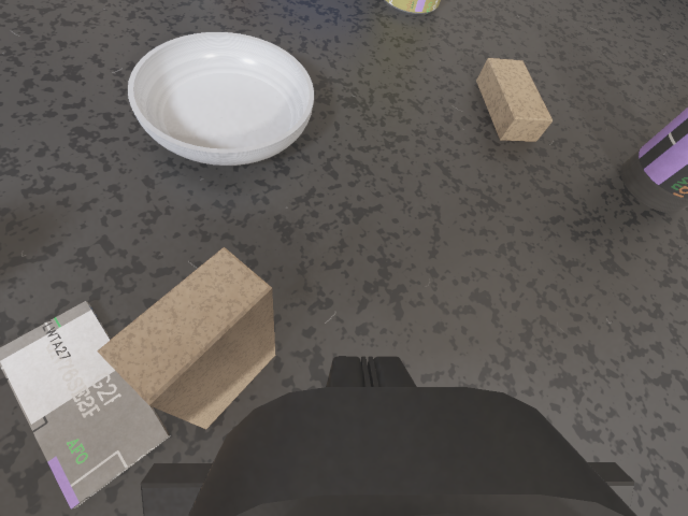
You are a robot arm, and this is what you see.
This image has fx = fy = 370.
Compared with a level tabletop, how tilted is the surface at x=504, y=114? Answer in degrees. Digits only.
90
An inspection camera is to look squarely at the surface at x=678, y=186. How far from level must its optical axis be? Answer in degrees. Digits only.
0
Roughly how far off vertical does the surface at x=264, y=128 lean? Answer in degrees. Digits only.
90
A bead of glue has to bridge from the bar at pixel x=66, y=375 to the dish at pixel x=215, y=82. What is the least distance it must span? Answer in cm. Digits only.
8.1
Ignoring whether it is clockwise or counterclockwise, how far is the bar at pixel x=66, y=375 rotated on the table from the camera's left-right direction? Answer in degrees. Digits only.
49
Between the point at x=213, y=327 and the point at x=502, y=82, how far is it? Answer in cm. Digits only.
25.2
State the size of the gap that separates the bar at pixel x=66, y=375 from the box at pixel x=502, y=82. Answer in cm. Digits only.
25.1
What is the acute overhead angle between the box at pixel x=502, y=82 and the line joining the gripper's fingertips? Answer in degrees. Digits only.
84
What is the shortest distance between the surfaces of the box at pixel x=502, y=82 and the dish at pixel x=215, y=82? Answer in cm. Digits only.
12.7
